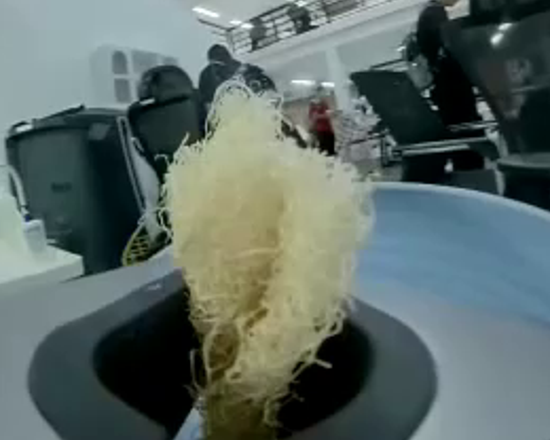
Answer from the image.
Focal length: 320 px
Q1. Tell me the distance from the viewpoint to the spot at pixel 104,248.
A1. 1.421 metres

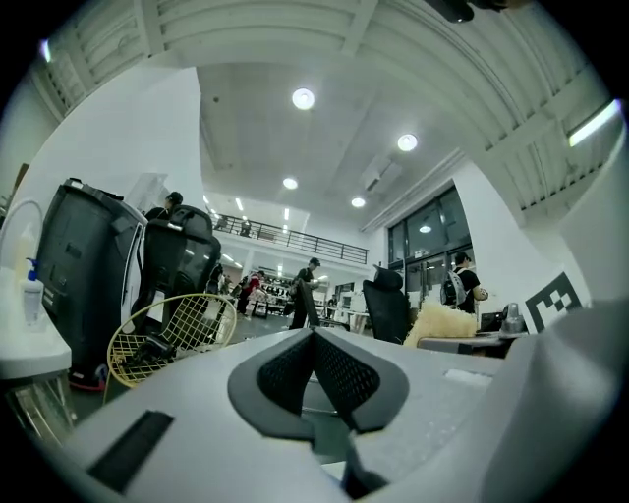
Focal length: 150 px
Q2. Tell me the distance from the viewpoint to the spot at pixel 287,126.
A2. 3.737 metres

